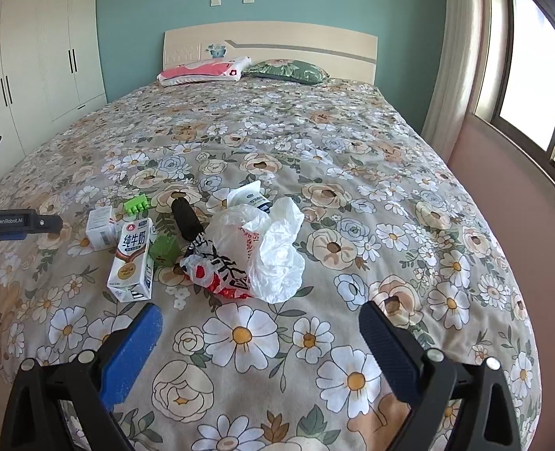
(1) hey which is further back, the surface at (105, 332) or the surface at (141, 407)
Solution: the surface at (105, 332)
(2) which is nearer, the surface at (378, 283) or the surface at (218, 117)
Solution: the surface at (378, 283)
(3) Can you tell how far the surface at (123, 196) is from the camera (centimetres)? A rough figure will do. Spell it out.
Solution: forty-one centimetres
(4) From where this photo was taken, how far away is the surface at (305, 417) (centimetres)? A rough figure will do. Spell it out.
Solution: seventeen centimetres
(5) How far is it from the surface at (105, 332) over to the surface at (141, 407) (centimetres)? A rough figure will do. Spell it out.
Solution: ten centimetres
(6) what is distance of the surface at (108, 321) to the camera
Report lengths in centimetres. A rough figure will do. Spell it out.
Solution: twenty-two centimetres
